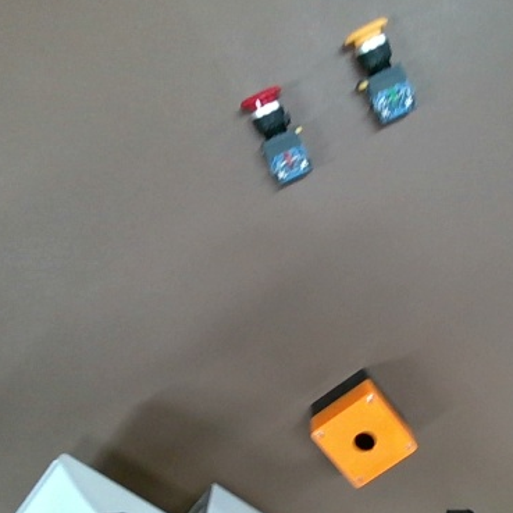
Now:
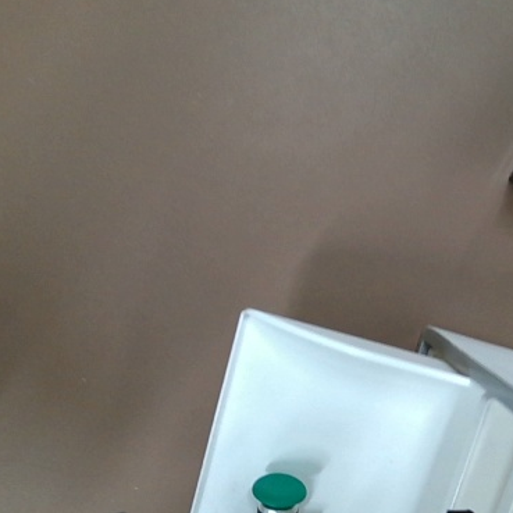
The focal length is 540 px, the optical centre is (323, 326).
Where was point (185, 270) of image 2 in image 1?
[44, 378]
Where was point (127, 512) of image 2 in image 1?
out of view
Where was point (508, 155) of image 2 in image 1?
[316, 389]
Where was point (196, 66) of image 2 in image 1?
[102, 242]
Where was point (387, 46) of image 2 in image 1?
[252, 284]
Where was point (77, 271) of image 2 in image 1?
out of view
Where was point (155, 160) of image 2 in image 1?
[46, 294]
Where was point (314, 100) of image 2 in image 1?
[185, 300]
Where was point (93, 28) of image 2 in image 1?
[28, 184]
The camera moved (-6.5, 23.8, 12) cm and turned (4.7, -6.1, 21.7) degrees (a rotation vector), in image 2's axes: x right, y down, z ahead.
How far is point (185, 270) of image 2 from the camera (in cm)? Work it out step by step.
Same point in image 1: (44, 378)
Lens distortion: small
Corrected for the turn = (44, 378) rotated by (-4.7, 6.1, -21.7) degrees = (153, 506)
Disparity in y = 506 − 270 = 236 px
Pixels from centre = 506 − 326 = 180 px
Depth = (focal length × move down − pixels from centre × move ahead) ÷ disparity = (540 × 23.8 − 180 × 12) ÷ 236 = (12852 − 2160) ÷ 236 = 10692 ÷ 236 = 45.3 cm
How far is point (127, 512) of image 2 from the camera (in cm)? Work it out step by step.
Same point in image 1: out of view, so can't triangulate
Estimated depth ≈ 49.1 cm
